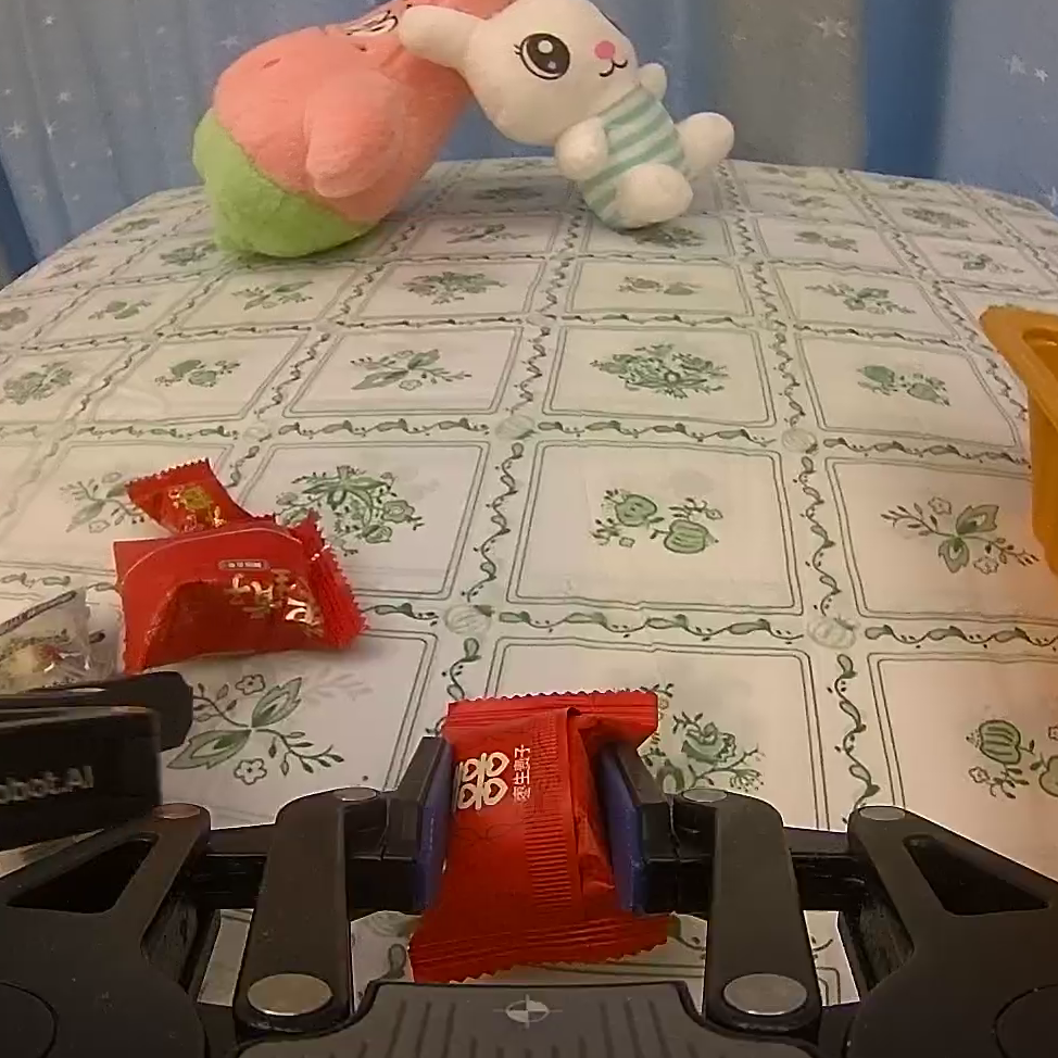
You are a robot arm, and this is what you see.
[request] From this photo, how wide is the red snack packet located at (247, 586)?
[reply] Just about 1.4 in.
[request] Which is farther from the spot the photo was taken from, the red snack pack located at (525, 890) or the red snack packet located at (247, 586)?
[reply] The red snack packet is farther.
